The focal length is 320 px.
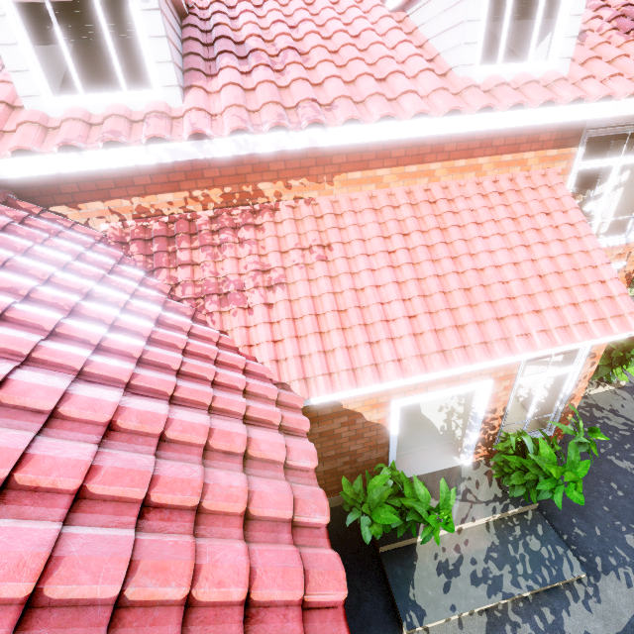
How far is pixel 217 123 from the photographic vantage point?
13.7ft

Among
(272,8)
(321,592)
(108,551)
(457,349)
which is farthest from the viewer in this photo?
(272,8)

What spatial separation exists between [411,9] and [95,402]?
7.79 metres

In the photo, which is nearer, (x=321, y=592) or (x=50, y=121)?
(x=321, y=592)

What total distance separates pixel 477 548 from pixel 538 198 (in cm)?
612

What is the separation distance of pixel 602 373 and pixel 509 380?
356cm

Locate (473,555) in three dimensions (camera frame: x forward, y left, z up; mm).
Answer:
(5219, -2569, -3922)

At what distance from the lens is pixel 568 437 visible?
709 centimetres

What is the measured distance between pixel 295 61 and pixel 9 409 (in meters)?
5.55

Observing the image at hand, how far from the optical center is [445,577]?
197 inches

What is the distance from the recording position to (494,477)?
609 centimetres

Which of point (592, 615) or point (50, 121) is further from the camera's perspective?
point (592, 615)

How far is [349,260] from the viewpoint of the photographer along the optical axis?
498cm

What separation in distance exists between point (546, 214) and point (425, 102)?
2.94 meters

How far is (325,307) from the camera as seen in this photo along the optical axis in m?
4.62

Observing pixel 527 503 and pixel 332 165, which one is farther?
pixel 527 503

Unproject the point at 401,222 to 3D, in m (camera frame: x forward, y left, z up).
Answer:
(5.29, -1.41, 1.58)

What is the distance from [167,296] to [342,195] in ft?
10.5

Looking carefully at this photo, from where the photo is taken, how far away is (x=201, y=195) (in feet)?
16.2

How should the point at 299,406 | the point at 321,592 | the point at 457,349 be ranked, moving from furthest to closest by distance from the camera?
1. the point at 457,349
2. the point at 299,406
3. the point at 321,592

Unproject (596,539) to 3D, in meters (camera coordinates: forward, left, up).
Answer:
(5.40, -4.77, -3.79)

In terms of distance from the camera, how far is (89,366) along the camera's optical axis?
2.80 metres

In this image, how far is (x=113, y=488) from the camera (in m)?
2.13
